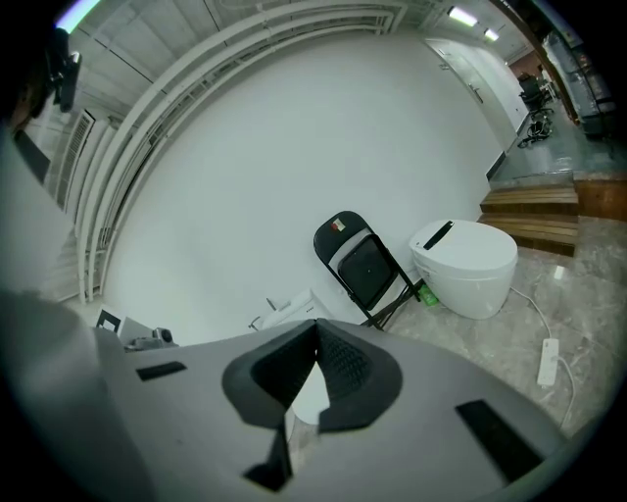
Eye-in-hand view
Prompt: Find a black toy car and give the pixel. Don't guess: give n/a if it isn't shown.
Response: n/a

Prompt: depth from camera for point (202,185)
I need it in cm. No need to be exact.
Response: 101

Prompt: Could you work out the distance between point (413,301) and point (409,285) (cm)? No need to be exact.
Response: 21

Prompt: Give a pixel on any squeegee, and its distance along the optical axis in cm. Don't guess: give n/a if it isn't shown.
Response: n/a

